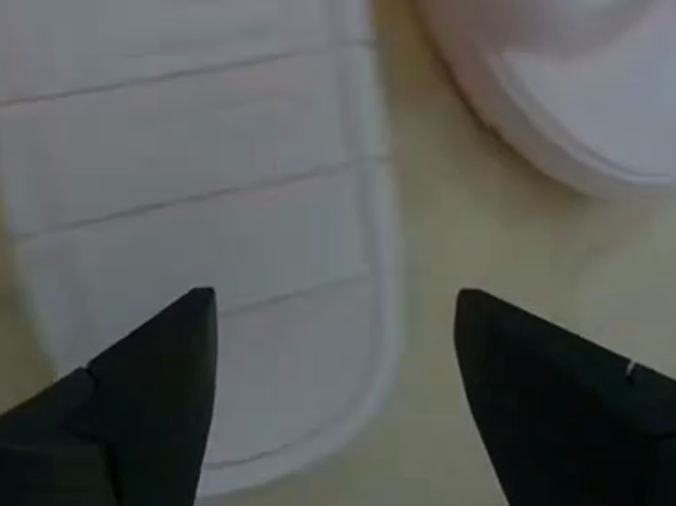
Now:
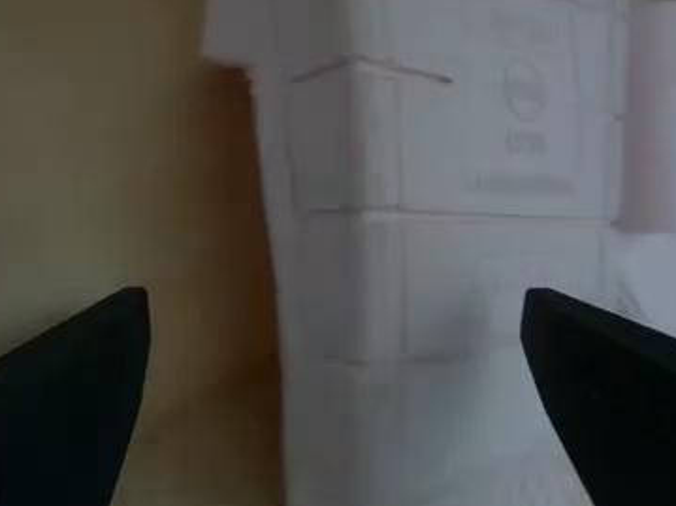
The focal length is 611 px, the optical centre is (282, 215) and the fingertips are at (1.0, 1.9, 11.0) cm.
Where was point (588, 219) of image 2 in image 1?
[312, 50]
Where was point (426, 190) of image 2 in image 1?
[46, 79]
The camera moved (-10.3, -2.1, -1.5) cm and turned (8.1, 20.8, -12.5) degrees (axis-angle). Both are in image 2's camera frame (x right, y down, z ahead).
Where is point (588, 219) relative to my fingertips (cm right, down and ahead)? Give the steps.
Match in image 1: (312, 50)
Lens distortion: small
Corrected for the turn = (312, 50) rotated by (-8.1, -20.8, 12.5) degrees = (114, 121)
Shift in x = 114 - 588 = -474 px
Pixels from centre = 114 - 282 = -168 px
Depth = (focal length * move right - pixels from centre * move ahead) / shift = (611 * (-10.3) - (-168) * (-1.5)) / (-474) = (-6293.3 - 252) / (-474) = -6545.3 / (-474) = 13.8 cm
Right of the camera = (x - centre x) * depth / focal length = (588 - 282) * 13.8 / 611 = 6.9 cm
Down from the camera = (y - centre y) * depth / focal length = (219 - 215) * 13.8 / 611 = 0.1 cm
Offset = (right, down, depth) - fingertips = (6.9, 0.1, 13.8) - (1.0, 1.9, 11.0) = (5.9, -1.8, 2.8) cm
Would closing now pinch that exact spot? no
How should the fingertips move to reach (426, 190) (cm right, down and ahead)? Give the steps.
Match in image 1: (46, 79)
Lens distortion: small
Corrected for the turn = (46, 79) rotated by (-8.1, -20.8, 12.5) degrees = (-214, 62)
Shift in x = -214 - 426 = -640 px
Pixels from centre = -214 - 282 = -496 px
Depth = (focal length * move right - pixels from centre * move ahead) / shift = (611 * (-10.3) - (-496) * (-1.5)) / (-640) = (-6293.3 - 744) / (-640) = -7037.3 / (-640) = 11.0 cm
Right of the camera = (x - centre x) * depth / focal length = (426 - 282) * 11.0 / 611 = 2.6 cm
Down from the camera = (y - centre y) * depth / focal length = (190 - 215) * 11.0 / 611 = -0.5 cm
Offset = (right, down, depth) - fingertips = (2.6, -0.5, 11.0) - (1.0, 1.9, 11.0) = (1.6, -2.4, 0.0) cm
Would closing now pinch that exact spot? no
